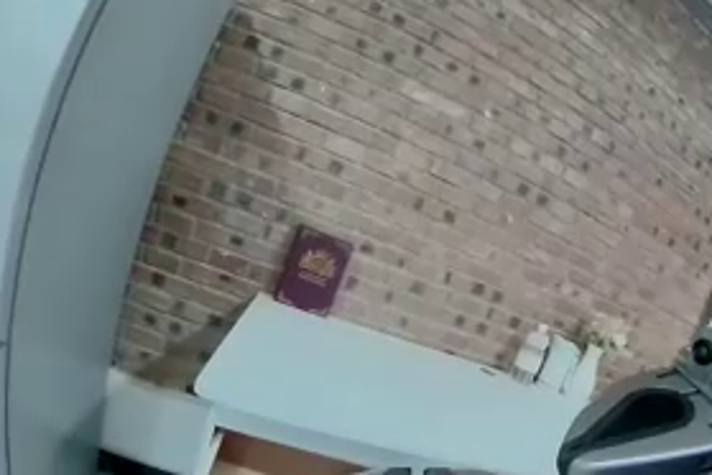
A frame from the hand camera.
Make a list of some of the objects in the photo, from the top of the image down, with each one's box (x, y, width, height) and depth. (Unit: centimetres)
red paper: [276, 227, 74, 87], 103.0 cm
white bottle: [513, 324, 38, 59], 121.0 cm

